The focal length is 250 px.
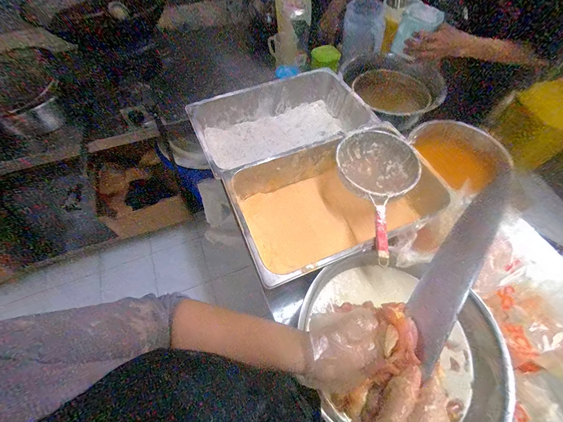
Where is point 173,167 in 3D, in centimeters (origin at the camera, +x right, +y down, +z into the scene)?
(-48.3, -19.6, 113.4)

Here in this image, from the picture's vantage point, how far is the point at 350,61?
100.8cm

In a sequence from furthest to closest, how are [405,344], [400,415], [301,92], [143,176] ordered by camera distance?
1. [143,176]
2. [301,92]
3. [405,344]
4. [400,415]

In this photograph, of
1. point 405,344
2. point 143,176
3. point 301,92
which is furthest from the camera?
point 143,176

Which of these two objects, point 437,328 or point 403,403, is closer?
point 403,403

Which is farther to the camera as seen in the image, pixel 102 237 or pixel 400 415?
pixel 102 237

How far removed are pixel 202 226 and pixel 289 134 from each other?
64.8 cm

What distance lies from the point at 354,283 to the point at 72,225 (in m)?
1.325

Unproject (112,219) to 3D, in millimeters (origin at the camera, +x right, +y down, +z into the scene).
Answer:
(-839, 42, 1255)

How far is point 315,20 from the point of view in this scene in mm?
975

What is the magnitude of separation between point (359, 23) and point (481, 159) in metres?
0.673

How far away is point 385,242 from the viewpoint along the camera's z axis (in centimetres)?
53.7

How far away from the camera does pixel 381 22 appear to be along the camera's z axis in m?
0.957

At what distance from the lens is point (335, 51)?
1.003m

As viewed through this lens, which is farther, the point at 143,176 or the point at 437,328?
the point at 143,176

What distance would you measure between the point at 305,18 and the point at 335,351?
1123mm

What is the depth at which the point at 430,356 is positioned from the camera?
25.7 centimetres

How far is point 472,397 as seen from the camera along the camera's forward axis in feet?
1.561

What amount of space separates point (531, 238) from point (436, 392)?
0.749 meters

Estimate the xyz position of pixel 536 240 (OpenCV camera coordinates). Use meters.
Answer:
(0.729, 0.084, 0.724)

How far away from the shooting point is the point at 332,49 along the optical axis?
39.29 inches

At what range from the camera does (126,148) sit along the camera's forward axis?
100.1 cm

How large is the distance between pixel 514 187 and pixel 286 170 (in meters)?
1.800
